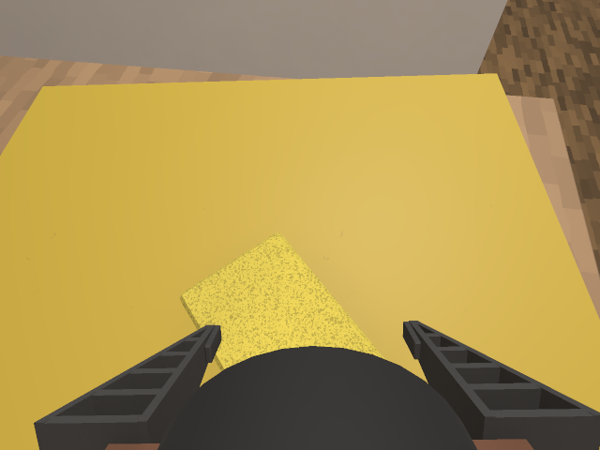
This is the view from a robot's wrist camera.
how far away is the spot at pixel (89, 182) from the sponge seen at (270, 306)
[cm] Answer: 19.5 centimeters
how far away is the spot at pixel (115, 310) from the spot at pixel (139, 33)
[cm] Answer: 58.9 centimeters
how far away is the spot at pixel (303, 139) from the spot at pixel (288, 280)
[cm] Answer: 14.6 centimeters
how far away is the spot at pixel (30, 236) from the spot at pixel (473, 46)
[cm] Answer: 60.5 centimeters
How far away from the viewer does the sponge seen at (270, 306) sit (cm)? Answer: 18.1 centimeters
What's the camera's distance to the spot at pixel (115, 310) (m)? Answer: 0.225 meters
